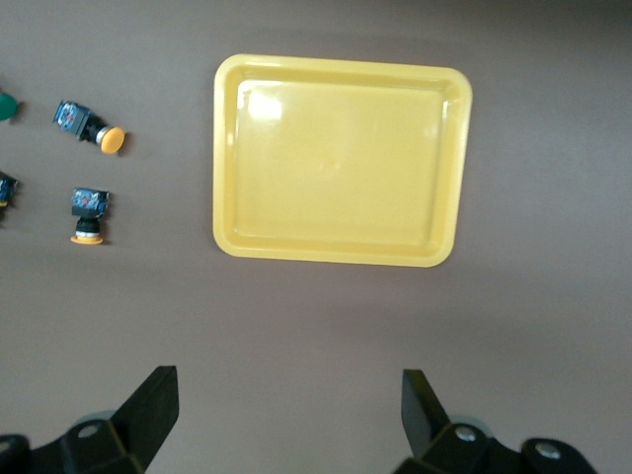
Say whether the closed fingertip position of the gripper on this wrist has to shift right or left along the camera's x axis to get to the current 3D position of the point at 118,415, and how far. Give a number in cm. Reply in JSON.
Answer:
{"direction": "left", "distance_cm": 5.0}

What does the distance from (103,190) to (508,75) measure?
58.6 centimetres

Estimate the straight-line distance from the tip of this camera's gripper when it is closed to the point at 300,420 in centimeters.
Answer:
49.8

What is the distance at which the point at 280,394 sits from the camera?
0.60 m

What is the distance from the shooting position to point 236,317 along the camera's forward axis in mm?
576

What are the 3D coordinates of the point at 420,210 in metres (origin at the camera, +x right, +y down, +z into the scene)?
(0.146, -0.040, 0.548)

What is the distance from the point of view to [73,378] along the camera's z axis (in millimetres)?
595

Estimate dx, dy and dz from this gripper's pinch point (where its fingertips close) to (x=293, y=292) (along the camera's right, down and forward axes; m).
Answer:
(-0.026, 0.021, 0.405)

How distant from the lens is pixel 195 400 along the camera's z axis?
0.60m

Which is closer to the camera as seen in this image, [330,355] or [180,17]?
[180,17]

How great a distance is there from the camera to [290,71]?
0.50m

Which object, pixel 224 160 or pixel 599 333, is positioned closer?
pixel 224 160

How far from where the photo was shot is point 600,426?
23.91 inches

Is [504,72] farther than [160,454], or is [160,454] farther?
[160,454]

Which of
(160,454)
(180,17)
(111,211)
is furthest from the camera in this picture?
(160,454)

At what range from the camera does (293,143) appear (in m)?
0.53

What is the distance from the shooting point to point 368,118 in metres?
0.52

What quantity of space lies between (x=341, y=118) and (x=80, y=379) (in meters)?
0.56

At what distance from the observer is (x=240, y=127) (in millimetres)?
526

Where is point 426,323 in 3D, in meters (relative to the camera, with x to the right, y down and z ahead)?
(0.163, 0.128, 0.577)

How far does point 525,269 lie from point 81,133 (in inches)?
25.61

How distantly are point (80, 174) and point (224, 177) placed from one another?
21.5cm

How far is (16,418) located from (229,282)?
16.40 inches

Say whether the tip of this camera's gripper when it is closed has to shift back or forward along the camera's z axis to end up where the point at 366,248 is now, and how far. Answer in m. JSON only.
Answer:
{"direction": "forward", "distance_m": 0.389}

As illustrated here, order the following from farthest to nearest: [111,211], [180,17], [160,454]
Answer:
[160,454] > [111,211] > [180,17]

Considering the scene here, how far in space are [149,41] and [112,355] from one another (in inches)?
18.14

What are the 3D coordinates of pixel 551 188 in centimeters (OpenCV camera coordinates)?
(33.2, -7.2, 54.1)
